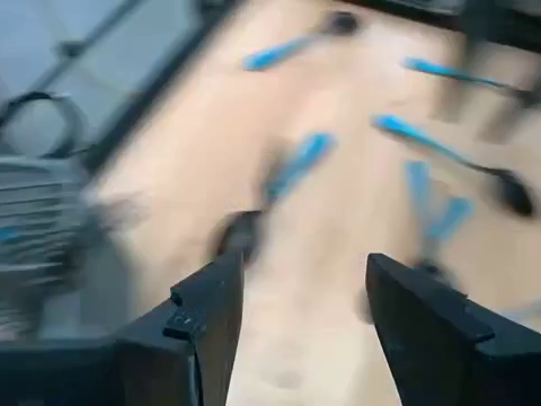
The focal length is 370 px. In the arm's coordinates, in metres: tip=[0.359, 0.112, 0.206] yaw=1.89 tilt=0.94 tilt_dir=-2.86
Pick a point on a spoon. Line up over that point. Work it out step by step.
Spoon: pixel (512, 191)
Going straight down, the gripper lands at: (284, 380)
Error right in the image ≈ 0.243 m
Error up in the image ≈ 0.182 m
Image right, in the arm's axes = (cos(yaw), sin(yaw)) = (cos(1.89), sin(1.89)) = (-0.314, 0.949)
Image up, in the arm's axes = (-sin(yaw), cos(yaw)) = (-0.949, -0.314)
Move = error right × image right + error up × image up = 0.243 × (-0.314, 0.949) + 0.182 × (-0.949, -0.314) = (-0.249, 0.173) m
Target = tip + move = (0.359, 0.112) + (-0.249, 0.173) = (0.110, 0.285) m
Length of the move = √((-0.249)² + 0.173²) = 0.303 m
Lined up to begin with (within 0.02 m)? 0.303 ≥ 0.02, so no
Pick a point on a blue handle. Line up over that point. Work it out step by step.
Blue handle: pixel (269, 56)
Going straight down, the gripper lands at: (284, 380)
Error right in the image ≈ -0.017 m
Error up in the image ≈ 0.384 m
Image right, in the arm's axes = (cos(yaw), sin(yaw)) = (cos(1.89), sin(1.89)) = (-0.314, 0.949)
Image up, in the arm's axes = (-sin(yaw), cos(yaw)) = (-0.949, -0.314)
Move = error right × image right + error up × image up = -0.017 × (-0.314, 0.949) + 0.384 × (-0.949, -0.314) = (-0.359, -0.137) m
Target = tip + move = (0.359, 0.112) + (-0.359, -0.137) = (0.000, -0.025) m
Length of the move = √((-0.359)² + (-0.137)²) = 0.384 m
Lined up to begin with (within 0.02 m)? 0.384 ≥ 0.02, so no
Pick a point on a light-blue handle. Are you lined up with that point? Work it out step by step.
Light-blue handle: pixel (387, 122)
Going straight down, the gripper lands at: (284, 380)
Error right in the image ≈ 0.121 m
Error up in the image ≈ 0.274 m
Image right, in the arm's axes = (cos(yaw), sin(yaw)) = (cos(1.89), sin(1.89)) = (-0.314, 0.949)
Image up, in the arm's axes = (-sin(yaw), cos(yaw)) = (-0.949, -0.314)
Move = error right × image right + error up × image up = 0.121 × (-0.314, 0.949) + 0.274 × (-0.949, -0.314) = (-0.298, 0.029) m
Target = tip + move = (0.359, 0.112) + (-0.298, 0.029) = (0.061, 0.141) m
Length of the move = √((-0.298)² + 0.029²) = 0.299 m
Lined up (within 0.02 m)? 0.299 ≥ 0.02, so no
